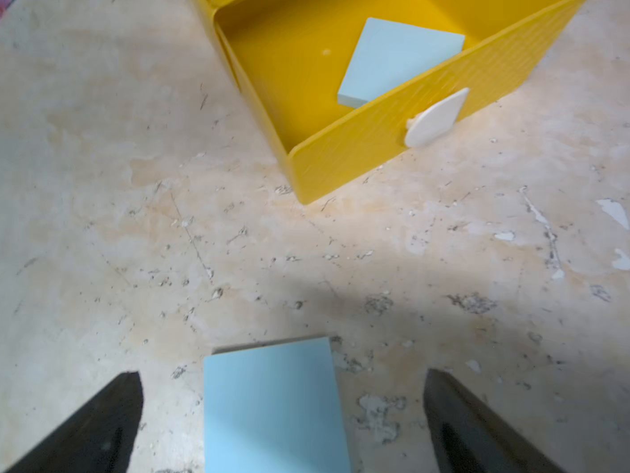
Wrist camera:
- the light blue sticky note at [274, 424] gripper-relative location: 0.0 in left, 3.0 in down, 1.4 in forward
